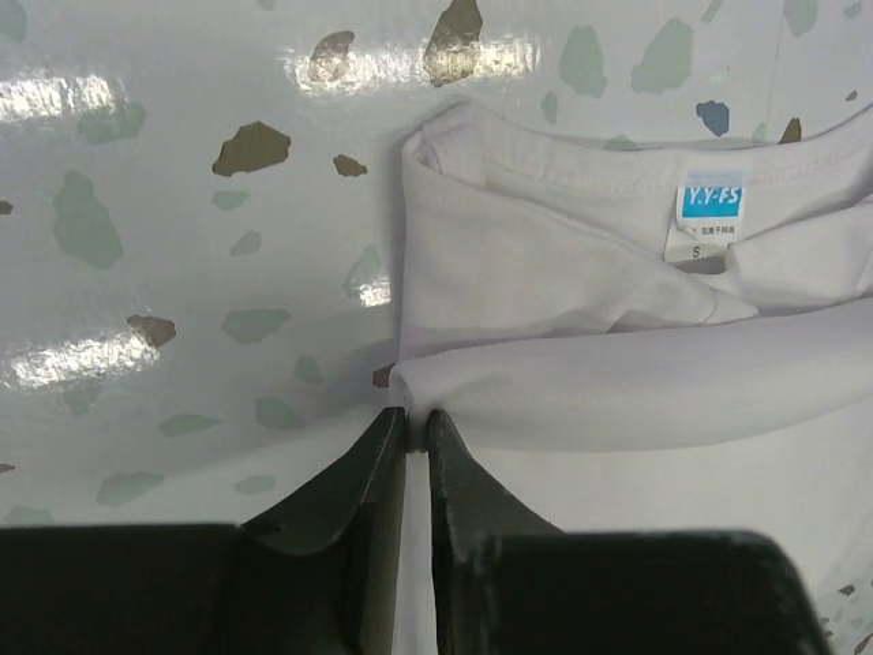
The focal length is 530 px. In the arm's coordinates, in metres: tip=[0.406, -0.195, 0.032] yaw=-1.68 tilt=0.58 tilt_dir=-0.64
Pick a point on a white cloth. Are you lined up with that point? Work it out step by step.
White cloth: at (634, 395)
Going straight down, the gripper lands at: (402, 396)
Error right in the image ≈ 0.069 m
Error up in the image ≈ 0.000 m
Image right, in the arm's axes = (cos(yaw), sin(yaw)) = (cos(-1.68), sin(-1.68)) = (-0.109, -0.994)
Image up, in the arm's axes = (-sin(yaw), cos(yaw)) = (0.994, -0.109)
Move = error right * image right + error up * image up = 0.069 * (-0.109, -0.994) + 0.000 * (0.994, -0.109) = (-0.008, -0.069) m
New position = tip + move = (0.406, -0.195) + (-0.008, -0.069) = (0.398, -0.264) m
Distance to move = sqrt((-0.008)^2 + (-0.069)^2) = 0.069 m
Lined up (within 0.02 m)? 0.069 >= 0.02, so no
